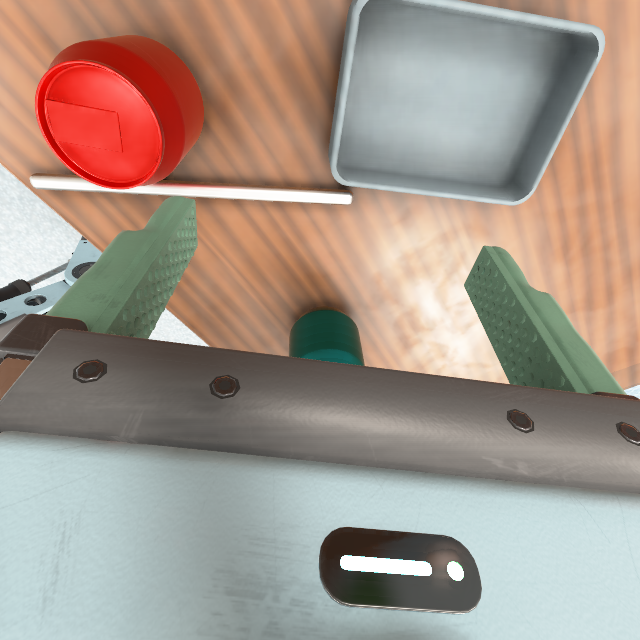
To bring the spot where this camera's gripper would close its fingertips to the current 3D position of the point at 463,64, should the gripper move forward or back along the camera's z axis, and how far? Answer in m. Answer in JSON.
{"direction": "forward", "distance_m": 0.034}

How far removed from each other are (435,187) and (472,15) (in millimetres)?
73

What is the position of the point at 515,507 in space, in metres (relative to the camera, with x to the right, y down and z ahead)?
(0.027, 0.026, 0.052)

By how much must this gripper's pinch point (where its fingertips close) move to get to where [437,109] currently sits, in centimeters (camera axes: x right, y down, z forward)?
(5.3, -8.0, 4.6)

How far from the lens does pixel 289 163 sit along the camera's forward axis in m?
0.213

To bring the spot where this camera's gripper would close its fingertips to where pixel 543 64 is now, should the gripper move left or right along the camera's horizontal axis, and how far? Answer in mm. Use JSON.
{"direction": "right", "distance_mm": 102}

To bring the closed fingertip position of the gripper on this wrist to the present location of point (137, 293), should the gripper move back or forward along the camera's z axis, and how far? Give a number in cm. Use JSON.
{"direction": "back", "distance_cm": 5.3}

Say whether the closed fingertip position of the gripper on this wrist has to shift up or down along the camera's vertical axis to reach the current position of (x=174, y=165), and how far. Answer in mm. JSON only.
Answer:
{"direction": "up", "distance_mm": 36}

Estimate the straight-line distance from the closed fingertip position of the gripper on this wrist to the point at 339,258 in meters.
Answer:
0.104

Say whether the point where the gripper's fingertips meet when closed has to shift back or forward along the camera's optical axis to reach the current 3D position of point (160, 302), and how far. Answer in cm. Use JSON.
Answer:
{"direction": "back", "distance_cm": 3.4}

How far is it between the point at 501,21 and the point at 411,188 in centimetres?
7.9

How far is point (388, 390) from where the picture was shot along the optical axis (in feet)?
0.215

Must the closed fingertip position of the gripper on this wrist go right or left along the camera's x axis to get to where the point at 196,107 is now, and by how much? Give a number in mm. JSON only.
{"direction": "left", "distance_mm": 63}

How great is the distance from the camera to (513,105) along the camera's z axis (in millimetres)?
196

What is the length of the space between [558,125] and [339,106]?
107 mm

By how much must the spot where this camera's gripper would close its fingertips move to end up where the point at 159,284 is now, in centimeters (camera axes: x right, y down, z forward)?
(-5.5, 1.9, -3.9)

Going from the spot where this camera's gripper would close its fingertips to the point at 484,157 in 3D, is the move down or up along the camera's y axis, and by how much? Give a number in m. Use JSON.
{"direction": "up", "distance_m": 0.062}

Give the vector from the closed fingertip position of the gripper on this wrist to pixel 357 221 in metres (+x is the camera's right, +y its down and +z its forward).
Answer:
(0.016, -0.032, 0.087)

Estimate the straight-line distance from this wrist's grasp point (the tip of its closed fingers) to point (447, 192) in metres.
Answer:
0.086

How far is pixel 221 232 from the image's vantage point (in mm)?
238
